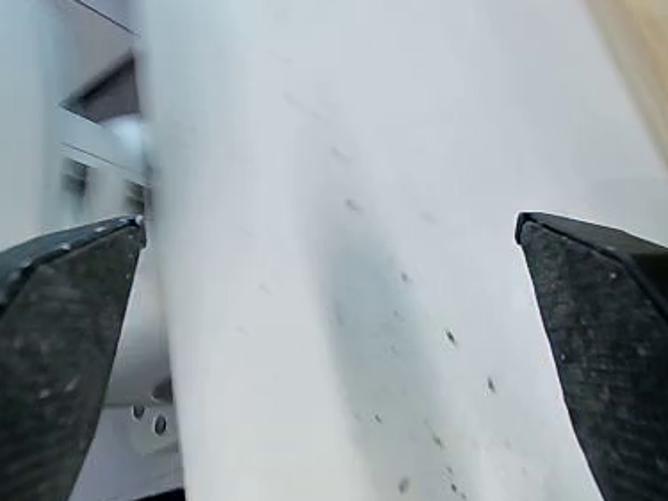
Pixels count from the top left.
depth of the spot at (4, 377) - 6.1 centimeters
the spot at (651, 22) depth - 14.4 centimeters
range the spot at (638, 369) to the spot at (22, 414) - 7.4 centimeters
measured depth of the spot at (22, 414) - 6.4 centimeters
